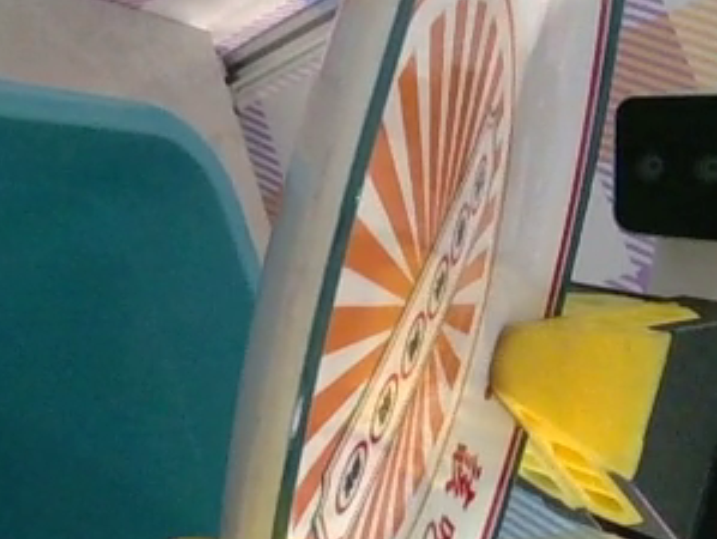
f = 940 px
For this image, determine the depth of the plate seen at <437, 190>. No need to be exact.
Along the camera's viewing axis, the plate seen at <437, 190> is 0.15 meters out.
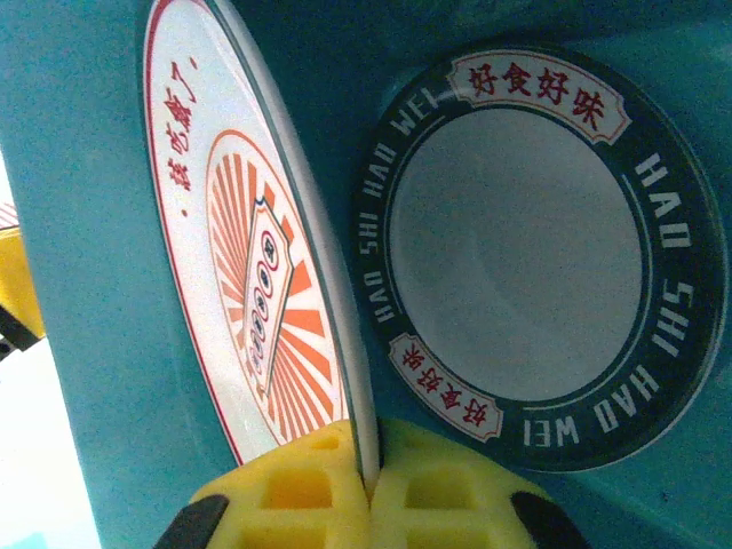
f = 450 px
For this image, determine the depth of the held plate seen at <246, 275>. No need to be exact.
Along the camera's viewing axis, the held plate seen at <246, 275> is 0.16 meters out.
